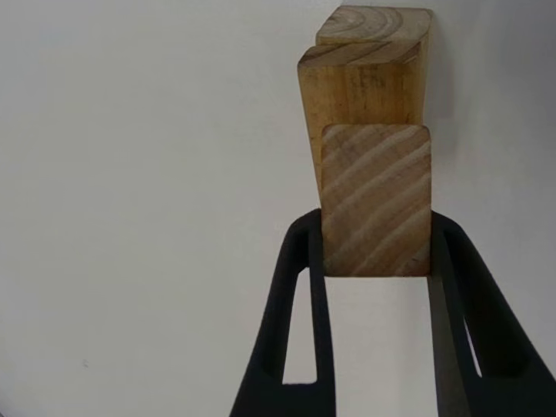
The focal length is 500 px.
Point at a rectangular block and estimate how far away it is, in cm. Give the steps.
Position in the image: (375, 195)
Edges: (374, 124), (374, 276)
Span in the image = 276 − 124 = 152 px
Actual span ≈ 3.2 cm
Depth = focal length × actual span ÷ span in the image = 500 × 3.2 ÷ 152 = 10.5 cm
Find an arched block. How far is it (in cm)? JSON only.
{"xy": [358, 81], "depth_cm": 11.8}
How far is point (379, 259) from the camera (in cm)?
10.6
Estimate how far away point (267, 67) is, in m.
0.17
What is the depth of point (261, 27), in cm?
16.2
